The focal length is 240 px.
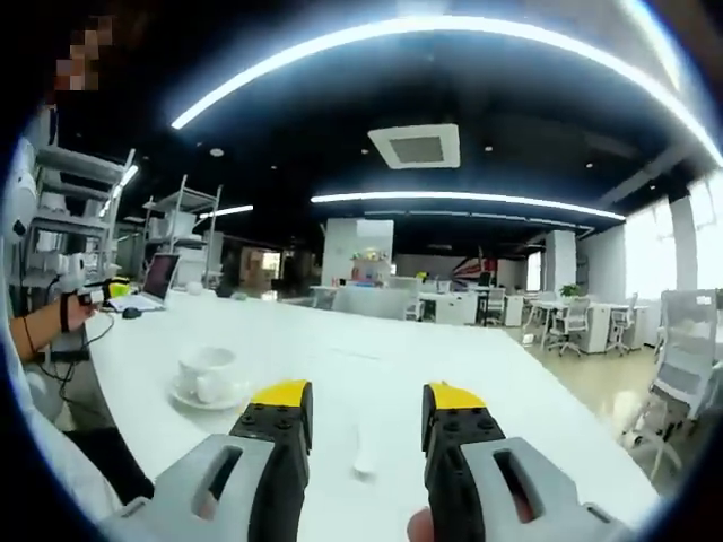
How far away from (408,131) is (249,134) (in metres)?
2.082

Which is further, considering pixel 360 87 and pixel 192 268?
pixel 192 268

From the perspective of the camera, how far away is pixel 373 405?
35.3 centimetres

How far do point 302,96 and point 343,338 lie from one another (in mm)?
2434

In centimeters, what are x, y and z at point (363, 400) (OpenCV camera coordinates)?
(-0.6, 22.0, 37.1)

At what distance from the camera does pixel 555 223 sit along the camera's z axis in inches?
160.02

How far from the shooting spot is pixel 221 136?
2430mm

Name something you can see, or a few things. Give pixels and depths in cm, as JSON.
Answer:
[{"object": "small white spoon", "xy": [365, 455], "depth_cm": 22.4}]

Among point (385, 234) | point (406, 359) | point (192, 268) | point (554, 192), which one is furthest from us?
point (385, 234)

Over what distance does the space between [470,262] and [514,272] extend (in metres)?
1.107

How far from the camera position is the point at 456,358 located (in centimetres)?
61.0

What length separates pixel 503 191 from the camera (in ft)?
11.359

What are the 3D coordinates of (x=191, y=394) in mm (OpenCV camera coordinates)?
(-244, 170, 233)

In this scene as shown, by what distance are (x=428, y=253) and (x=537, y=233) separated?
2754mm

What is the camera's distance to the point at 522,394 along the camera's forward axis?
0.357 meters

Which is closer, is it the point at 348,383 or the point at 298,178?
the point at 348,383

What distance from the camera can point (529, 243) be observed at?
4582 mm

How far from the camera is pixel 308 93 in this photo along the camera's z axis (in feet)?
6.177
